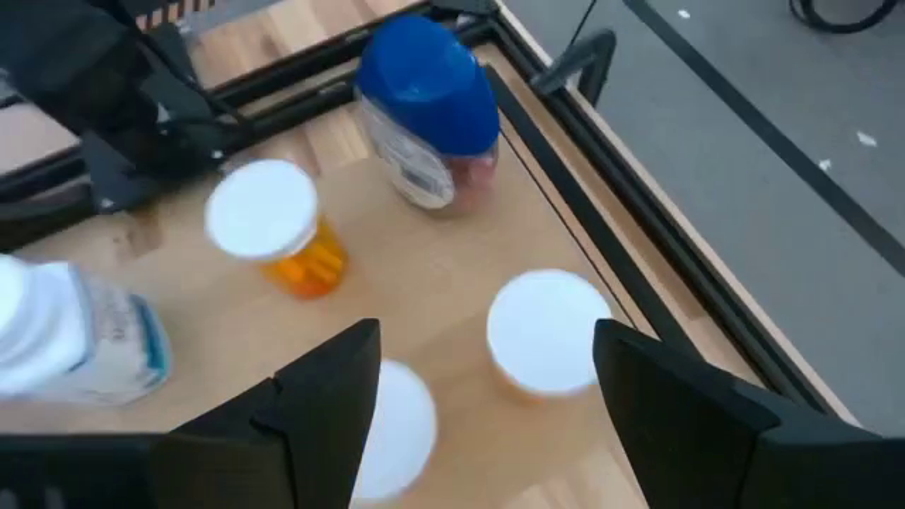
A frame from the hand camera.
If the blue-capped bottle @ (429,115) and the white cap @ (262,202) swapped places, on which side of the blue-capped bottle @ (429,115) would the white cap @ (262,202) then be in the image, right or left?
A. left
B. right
B
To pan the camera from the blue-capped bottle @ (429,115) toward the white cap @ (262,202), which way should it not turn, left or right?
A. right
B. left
A
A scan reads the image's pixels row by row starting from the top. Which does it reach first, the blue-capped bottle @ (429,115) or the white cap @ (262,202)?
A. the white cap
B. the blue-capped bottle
B
